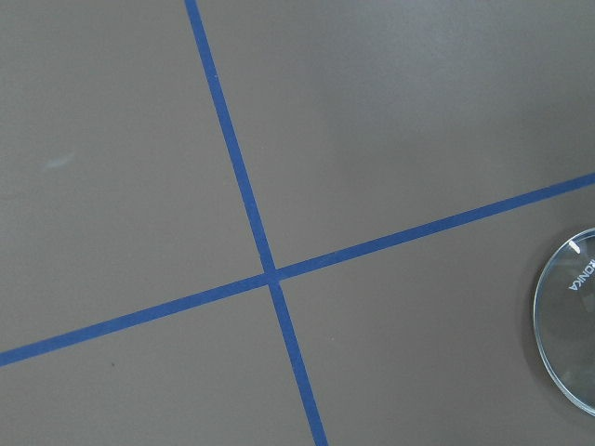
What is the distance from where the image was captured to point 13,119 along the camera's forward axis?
36.1 cm

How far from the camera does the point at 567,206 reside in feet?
1.321

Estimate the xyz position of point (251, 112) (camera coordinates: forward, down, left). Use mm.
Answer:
(383, -100, 41)

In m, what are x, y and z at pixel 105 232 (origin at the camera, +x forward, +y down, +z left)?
(0.356, 0.006, 0.158)

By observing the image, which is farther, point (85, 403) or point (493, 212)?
point (493, 212)

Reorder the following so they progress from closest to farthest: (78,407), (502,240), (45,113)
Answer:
(78,407), (45,113), (502,240)

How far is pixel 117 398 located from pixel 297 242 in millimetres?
189

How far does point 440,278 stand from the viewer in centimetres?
38.0

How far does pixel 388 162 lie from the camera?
39.0cm

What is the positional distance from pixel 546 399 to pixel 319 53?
1.207 ft

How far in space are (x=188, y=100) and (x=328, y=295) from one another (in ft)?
0.687

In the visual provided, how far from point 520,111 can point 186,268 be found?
0.341 m

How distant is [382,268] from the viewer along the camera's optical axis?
376 mm

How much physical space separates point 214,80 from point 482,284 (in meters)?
0.299

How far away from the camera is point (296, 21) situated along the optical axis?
40.0 cm

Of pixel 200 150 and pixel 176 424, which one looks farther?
pixel 200 150

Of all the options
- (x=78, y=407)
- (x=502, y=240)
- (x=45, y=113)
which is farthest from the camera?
(x=502, y=240)

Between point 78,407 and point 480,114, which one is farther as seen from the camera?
point 480,114

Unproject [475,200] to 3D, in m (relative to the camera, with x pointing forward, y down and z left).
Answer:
(0.394, -0.023, -0.163)

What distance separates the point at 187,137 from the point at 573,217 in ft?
1.183

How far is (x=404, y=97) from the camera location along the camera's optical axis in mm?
401

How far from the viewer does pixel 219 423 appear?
344 mm

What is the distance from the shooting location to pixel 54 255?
349 mm
